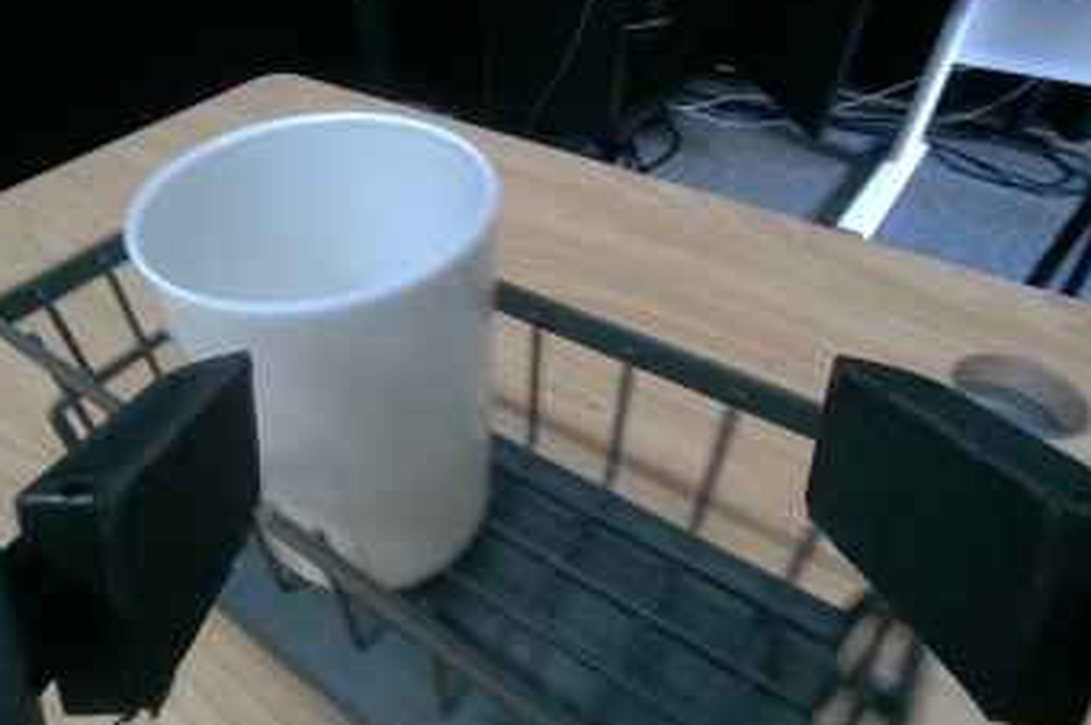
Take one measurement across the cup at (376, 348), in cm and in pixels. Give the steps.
Actual size ≈ 6.4 cm
Opposite edges: (173, 340), (490, 354)
Size in pixels = √((490 - 173)² + (354 - 340)²) = 317 px
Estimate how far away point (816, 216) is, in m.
1.473
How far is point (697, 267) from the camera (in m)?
0.362
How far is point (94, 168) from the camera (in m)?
0.471
